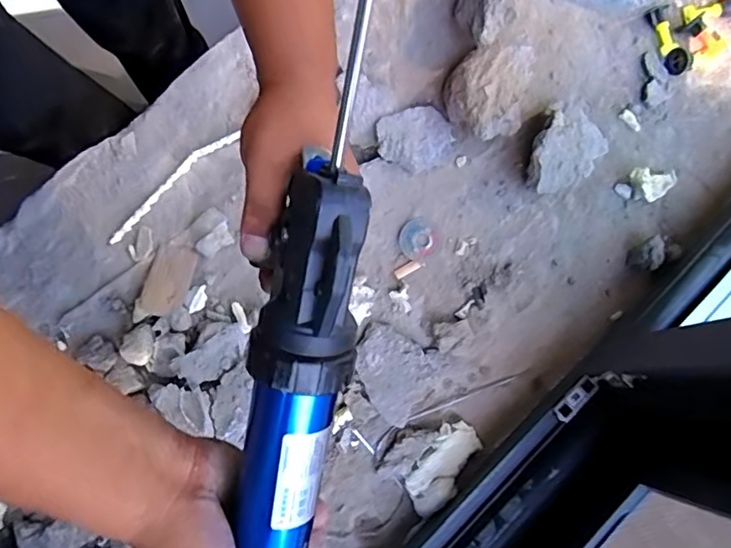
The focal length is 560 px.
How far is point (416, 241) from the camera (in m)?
0.63
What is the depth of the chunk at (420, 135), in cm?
65.2
